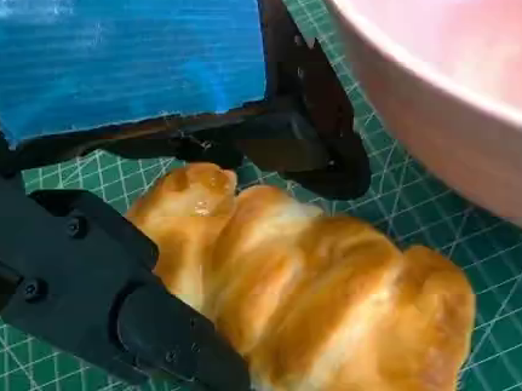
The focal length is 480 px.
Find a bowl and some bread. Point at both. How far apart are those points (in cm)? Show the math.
Bowl: at (486, 69), depth ~ 19.9 cm
Bread: at (316, 311), depth ~ 12.6 cm
Offset across the image ~ 11.4 cm
Depth offset = 19.9 - 12.6 = 7.3 cm
Straight-line distance = sqrt(offset across the image**2 + depth offset**2) = sqrt(11.4**2 + 7.3**2) = 13.5 cm
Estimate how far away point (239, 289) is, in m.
0.13
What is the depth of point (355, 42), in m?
0.10
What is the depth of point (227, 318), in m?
0.13
